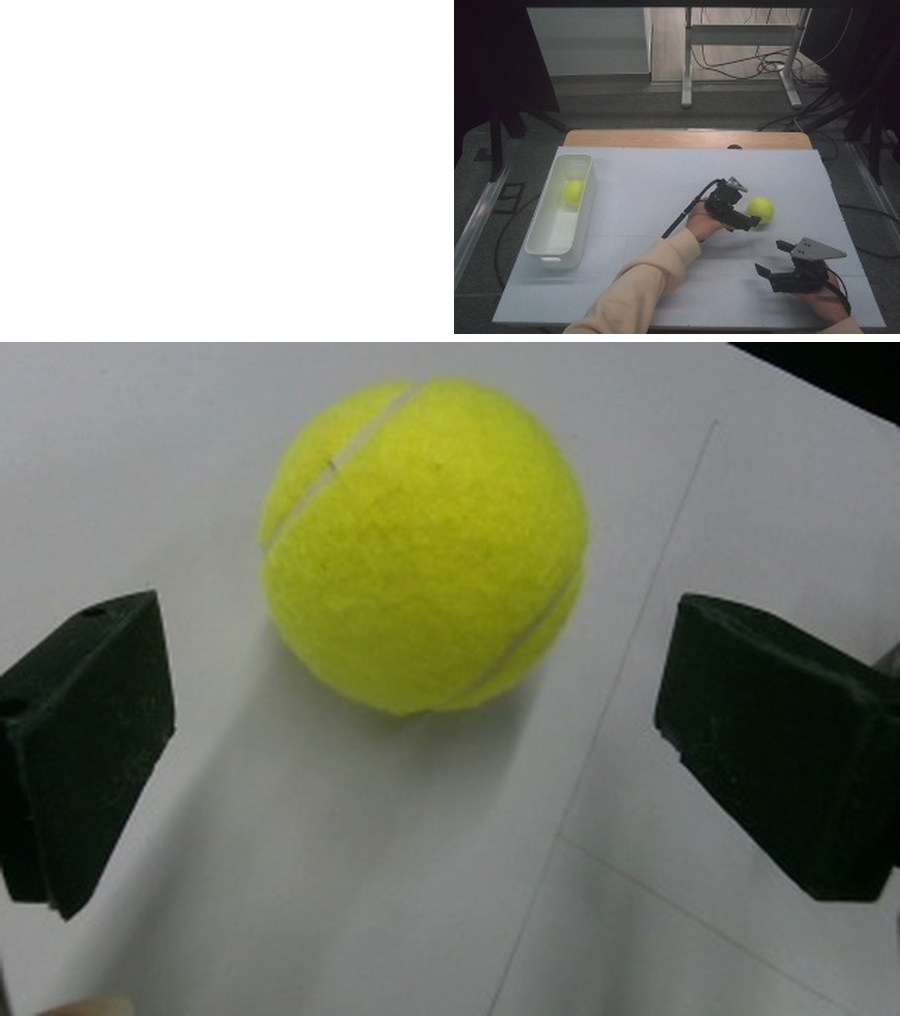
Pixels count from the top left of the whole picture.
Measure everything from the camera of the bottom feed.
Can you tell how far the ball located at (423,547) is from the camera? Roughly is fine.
10 centimeters.
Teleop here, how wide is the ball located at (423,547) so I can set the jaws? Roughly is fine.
6 centimeters.
